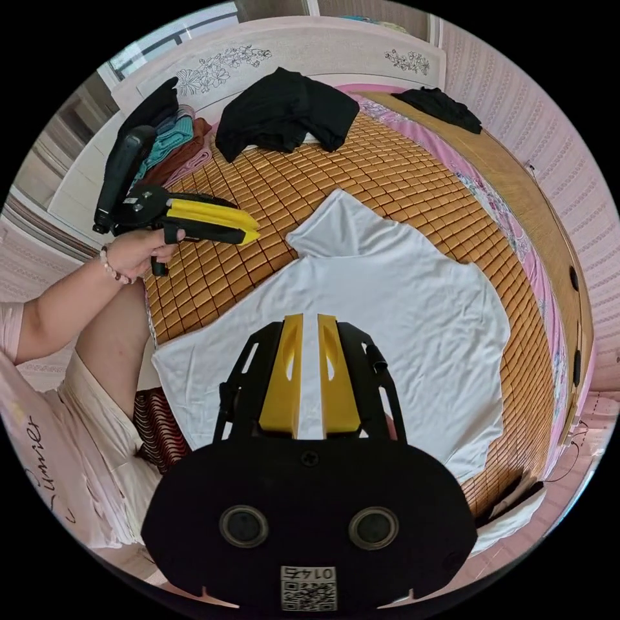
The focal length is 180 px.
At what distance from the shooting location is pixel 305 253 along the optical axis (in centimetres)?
29.4

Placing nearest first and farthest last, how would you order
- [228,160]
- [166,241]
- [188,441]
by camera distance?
[166,241], [188,441], [228,160]

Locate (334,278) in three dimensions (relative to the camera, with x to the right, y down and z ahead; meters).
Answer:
(0.039, -0.059, 0.285)

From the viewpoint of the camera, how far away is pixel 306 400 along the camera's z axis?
0.26 meters

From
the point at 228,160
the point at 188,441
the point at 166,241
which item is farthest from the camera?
the point at 228,160

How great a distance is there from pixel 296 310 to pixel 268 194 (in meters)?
0.26

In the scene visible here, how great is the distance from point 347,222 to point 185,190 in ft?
1.52

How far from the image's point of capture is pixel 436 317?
26.3 centimetres

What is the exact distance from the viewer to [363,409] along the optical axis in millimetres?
62

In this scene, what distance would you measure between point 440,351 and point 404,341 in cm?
7.3

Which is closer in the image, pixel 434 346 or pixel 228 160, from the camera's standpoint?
pixel 434 346

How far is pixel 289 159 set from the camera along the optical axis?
0.35 metres

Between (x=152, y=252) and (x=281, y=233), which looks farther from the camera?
(x=281, y=233)

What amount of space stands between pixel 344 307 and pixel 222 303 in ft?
0.68

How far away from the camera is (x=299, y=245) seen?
0.30 metres

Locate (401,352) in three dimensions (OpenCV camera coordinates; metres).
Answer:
(0.143, 0.059, 0.259)

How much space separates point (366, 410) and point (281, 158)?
527 mm

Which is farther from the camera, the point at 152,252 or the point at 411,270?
the point at 411,270

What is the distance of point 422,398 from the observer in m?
0.24

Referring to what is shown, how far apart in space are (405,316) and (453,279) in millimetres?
130

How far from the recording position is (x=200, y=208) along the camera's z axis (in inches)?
6.64

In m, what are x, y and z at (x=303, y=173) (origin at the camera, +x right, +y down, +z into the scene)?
(-0.015, -0.317, 0.331)

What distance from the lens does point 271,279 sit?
289 millimetres
